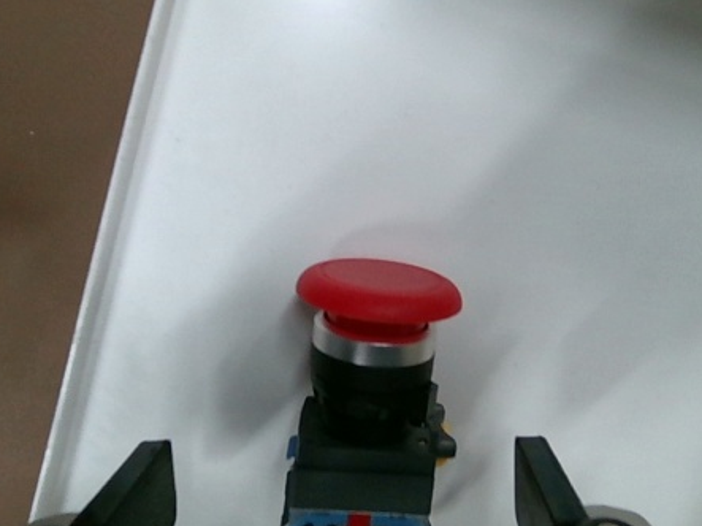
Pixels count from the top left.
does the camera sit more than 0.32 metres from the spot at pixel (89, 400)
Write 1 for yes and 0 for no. 0
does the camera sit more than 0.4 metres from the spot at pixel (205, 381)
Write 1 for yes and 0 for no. 0
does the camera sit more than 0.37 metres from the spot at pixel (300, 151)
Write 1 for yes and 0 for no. 0
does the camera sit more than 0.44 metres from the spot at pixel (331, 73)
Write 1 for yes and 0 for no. 0
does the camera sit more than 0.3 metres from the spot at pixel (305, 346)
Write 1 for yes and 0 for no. 0
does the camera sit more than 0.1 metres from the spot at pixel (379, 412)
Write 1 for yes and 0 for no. 1
